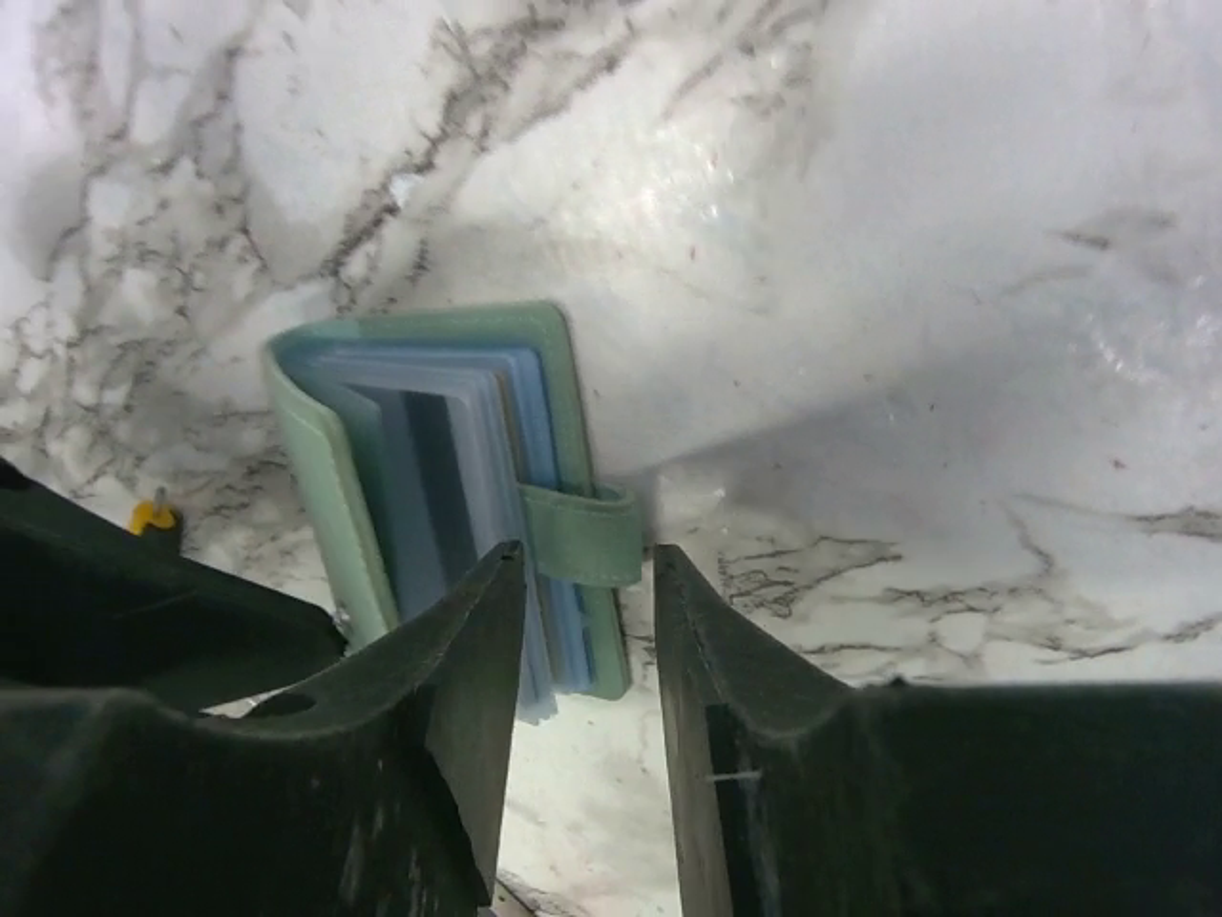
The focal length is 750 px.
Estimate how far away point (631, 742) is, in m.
0.206
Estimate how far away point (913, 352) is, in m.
0.133
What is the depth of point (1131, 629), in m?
0.135
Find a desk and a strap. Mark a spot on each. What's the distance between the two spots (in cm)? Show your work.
Desk: at (917, 287), depth ≈ 12.8 cm
Strap: at (589, 522), depth ≈ 16.5 cm
Gap in the image plane ≈ 7.2 cm
Depth gap = 16.5 - 12.8 = 3.7 cm
Distance = sqrt(gap in the image plane^2 + depth gap^2) = sqrt(7.2^2 + 3.7^2) = 8.1 cm
